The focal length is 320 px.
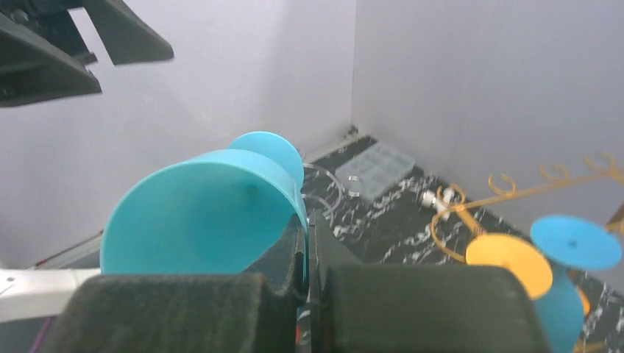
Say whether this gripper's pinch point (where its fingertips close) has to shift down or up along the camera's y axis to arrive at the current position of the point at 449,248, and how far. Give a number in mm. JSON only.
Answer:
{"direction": "down", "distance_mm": 142}

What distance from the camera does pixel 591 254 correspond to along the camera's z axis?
314 millimetres

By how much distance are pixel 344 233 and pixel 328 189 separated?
159 millimetres

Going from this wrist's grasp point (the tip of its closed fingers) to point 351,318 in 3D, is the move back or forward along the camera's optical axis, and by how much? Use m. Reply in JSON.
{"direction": "back", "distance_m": 0.117}

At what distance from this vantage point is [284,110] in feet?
3.088

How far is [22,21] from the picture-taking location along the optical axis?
24.3 cm

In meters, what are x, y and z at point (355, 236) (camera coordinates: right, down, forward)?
(0.102, 0.136, 0.768)

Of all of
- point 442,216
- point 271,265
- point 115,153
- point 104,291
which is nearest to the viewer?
point 104,291

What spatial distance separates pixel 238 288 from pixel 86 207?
34.88 inches

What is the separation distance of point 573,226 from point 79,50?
0.532m

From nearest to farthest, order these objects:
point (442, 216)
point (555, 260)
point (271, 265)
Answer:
point (271, 265) → point (555, 260) → point (442, 216)

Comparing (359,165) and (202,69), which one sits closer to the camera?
(202,69)

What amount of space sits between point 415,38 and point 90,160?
0.812 m

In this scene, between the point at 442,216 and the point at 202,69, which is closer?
the point at 202,69

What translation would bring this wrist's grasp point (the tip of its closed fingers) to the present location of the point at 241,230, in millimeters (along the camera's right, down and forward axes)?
(-29, 9, 18)

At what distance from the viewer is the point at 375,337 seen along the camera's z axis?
3.0cm

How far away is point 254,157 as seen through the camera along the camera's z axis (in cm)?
14.1

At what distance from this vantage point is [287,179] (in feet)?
0.469

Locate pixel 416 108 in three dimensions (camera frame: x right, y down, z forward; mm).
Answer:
(286, -196, 873)

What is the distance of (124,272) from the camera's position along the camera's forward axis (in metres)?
0.123

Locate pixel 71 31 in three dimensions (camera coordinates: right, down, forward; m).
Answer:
(-0.214, -0.131, 0.279)

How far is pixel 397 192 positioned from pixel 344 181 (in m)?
0.150

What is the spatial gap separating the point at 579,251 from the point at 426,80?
1.939 ft

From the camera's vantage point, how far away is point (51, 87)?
0.214 meters

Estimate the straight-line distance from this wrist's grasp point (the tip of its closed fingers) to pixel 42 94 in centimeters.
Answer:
20.7

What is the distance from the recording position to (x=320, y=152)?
1031 millimetres
